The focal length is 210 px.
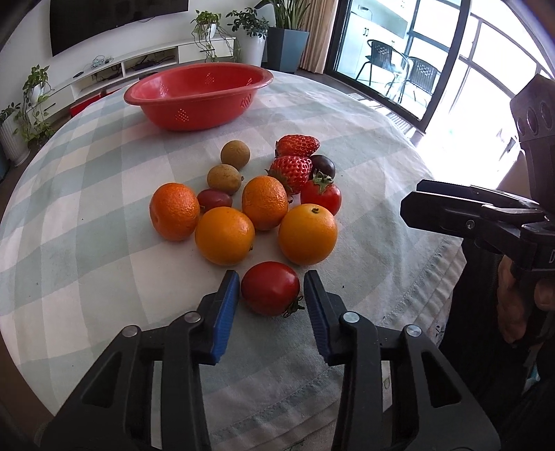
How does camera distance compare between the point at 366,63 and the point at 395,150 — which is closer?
the point at 395,150

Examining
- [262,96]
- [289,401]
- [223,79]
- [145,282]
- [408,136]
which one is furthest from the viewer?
[408,136]

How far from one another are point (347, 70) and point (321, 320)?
119.95 inches

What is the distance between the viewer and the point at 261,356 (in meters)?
0.10

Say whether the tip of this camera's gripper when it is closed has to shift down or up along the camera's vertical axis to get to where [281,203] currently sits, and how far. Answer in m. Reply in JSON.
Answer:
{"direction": "up", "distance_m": 0.047}

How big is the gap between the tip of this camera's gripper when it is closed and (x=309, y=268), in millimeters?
31

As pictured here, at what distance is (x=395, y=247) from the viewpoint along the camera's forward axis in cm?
15.9

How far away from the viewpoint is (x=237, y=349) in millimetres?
107

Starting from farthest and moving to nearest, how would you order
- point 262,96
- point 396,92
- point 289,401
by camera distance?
point 396,92
point 262,96
point 289,401

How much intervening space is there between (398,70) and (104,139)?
2.68 meters

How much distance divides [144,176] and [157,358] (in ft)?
0.57

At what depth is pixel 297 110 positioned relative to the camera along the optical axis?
29.4 centimetres

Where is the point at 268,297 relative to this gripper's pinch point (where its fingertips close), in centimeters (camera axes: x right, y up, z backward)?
(-0.1, -0.4, 2.4)

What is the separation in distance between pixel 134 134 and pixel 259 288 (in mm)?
260

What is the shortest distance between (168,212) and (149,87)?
0.815ft

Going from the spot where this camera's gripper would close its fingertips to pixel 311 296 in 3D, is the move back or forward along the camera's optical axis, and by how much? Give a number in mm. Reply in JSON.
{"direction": "back", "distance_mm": 31}

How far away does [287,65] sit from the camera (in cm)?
184.2

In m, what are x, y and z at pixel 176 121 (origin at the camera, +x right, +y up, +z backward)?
(-0.104, 0.111, -0.202)

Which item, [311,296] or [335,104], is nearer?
[311,296]

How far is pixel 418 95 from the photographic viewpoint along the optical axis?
159.2 cm

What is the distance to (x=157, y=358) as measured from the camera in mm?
60

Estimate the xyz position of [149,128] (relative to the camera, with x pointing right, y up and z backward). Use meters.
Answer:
(-0.164, 0.127, -0.236)

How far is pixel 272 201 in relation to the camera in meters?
0.14

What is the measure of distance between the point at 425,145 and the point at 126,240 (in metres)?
2.04

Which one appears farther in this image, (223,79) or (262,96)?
(262,96)

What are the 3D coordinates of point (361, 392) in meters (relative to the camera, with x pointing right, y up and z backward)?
(0.025, -0.047, -0.041)

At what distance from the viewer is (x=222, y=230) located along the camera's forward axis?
0.12 m
